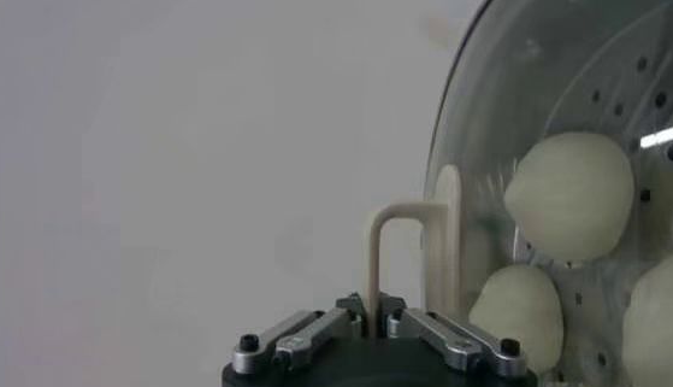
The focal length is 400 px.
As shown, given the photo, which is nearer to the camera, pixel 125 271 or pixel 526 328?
pixel 526 328

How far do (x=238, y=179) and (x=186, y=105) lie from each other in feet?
0.396

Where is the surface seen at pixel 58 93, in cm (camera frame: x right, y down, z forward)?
(-35.8, -12.8, 52.4)

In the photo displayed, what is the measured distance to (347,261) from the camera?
1.642 feet

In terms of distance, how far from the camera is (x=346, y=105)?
53.5 centimetres

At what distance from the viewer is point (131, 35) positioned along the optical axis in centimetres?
54.2

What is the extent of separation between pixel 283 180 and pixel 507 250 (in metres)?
0.299

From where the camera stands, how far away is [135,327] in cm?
48.3

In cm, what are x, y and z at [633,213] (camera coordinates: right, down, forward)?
(16.3, 1.1, 20.8)

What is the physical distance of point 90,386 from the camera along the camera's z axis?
469 millimetres

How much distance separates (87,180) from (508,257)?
49.7 centimetres

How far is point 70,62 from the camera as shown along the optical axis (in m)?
0.531

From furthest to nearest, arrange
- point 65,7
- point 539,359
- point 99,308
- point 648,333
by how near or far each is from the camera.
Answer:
point 65,7 → point 99,308 → point 539,359 → point 648,333

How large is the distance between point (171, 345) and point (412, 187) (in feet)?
1.170

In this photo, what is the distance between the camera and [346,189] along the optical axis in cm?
51.6

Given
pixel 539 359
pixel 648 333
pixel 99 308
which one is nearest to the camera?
pixel 648 333

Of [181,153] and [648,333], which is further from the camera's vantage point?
[181,153]

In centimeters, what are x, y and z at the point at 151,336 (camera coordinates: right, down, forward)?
(-22.3, 17.3, 48.1)

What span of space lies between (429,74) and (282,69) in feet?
0.658

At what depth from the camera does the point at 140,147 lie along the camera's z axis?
1.697ft

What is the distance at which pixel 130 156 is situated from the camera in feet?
1.690

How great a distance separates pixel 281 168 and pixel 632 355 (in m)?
0.433

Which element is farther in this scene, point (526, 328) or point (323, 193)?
point (323, 193)
